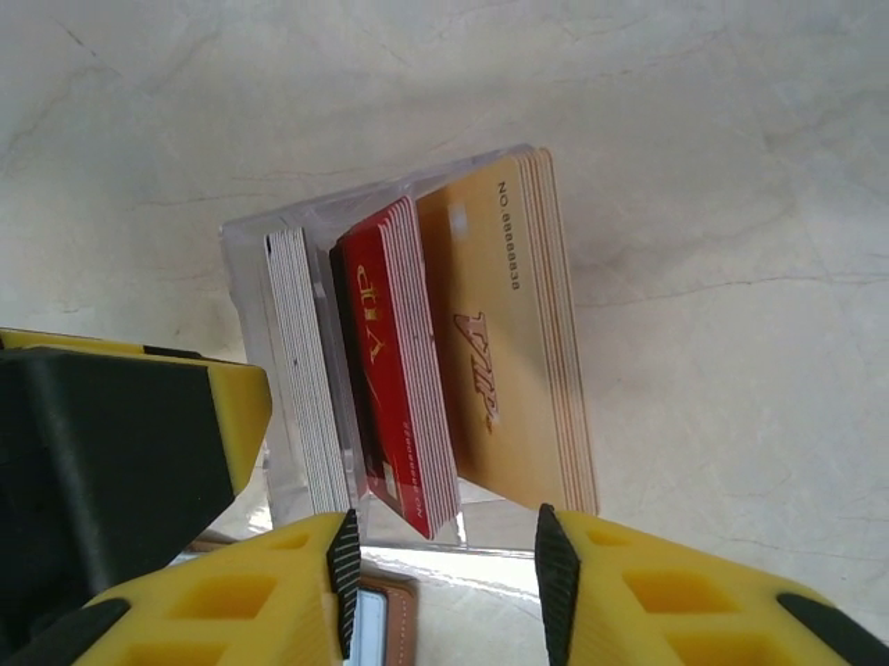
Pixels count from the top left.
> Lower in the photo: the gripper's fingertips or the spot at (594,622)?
the spot at (594,622)
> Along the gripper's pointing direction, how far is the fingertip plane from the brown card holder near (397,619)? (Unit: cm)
8
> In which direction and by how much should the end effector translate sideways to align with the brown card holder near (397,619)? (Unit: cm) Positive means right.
-2
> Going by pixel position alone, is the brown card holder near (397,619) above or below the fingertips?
below
